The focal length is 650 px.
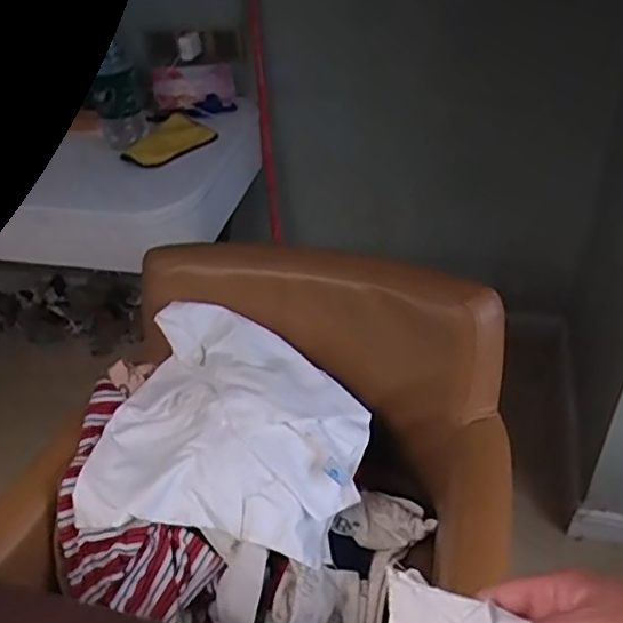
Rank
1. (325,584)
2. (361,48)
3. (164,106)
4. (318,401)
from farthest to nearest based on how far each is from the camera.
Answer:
1. (164,106)
2. (361,48)
3. (318,401)
4. (325,584)

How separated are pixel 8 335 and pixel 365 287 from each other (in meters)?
1.84

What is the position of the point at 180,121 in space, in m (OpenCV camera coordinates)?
(-0.354, -0.510, 1.759)

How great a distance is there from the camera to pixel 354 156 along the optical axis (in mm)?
1863

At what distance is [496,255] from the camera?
6.065 ft

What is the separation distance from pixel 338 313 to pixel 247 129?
981 mm

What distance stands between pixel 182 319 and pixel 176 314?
0.46 inches

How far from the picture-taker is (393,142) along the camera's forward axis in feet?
5.93

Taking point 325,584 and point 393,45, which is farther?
point 393,45

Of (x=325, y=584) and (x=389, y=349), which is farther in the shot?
(x=389, y=349)

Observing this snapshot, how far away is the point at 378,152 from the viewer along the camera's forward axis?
1.86 meters

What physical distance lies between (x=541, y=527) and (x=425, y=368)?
728 millimetres

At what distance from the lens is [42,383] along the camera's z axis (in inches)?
83.71

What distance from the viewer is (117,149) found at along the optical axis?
66.38 inches

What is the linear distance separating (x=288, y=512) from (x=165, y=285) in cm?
42.8

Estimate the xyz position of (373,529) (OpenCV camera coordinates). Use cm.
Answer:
(9.1, 32.3, 95.0)

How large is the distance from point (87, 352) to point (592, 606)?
2.01 m

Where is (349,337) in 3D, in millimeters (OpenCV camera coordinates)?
(58, 41, 996)

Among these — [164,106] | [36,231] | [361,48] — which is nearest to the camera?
[36,231]

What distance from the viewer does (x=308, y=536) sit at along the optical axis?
2.833ft

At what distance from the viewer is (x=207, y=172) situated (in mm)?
1766

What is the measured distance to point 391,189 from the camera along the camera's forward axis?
1.88 m

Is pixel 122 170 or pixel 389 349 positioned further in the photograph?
pixel 122 170
